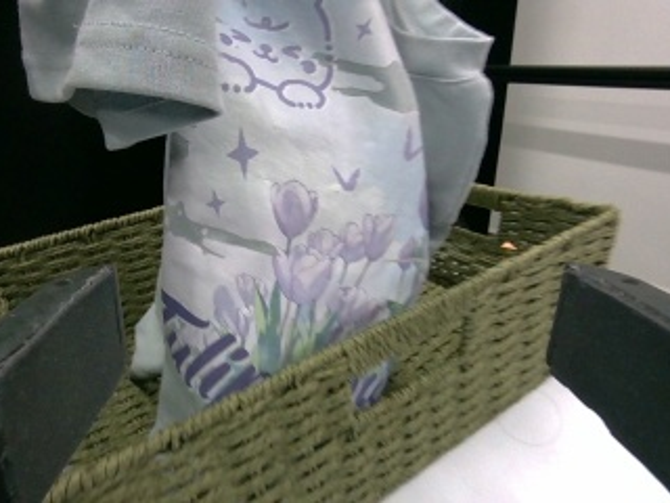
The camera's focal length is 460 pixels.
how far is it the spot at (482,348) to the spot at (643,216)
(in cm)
Roughly 133.7 centimetres in a straight line.
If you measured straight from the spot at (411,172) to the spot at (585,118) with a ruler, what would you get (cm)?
Straight line: 140.5 centimetres.
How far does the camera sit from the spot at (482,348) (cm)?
The camera is 27.2 centimetres from the spot at (482,348).
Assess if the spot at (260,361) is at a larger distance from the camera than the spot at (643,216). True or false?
False.
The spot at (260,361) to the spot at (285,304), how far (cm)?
Looks like 2.6 centimetres.
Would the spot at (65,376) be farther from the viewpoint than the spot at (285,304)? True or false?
False.
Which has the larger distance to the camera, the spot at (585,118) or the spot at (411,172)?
The spot at (585,118) is deeper.
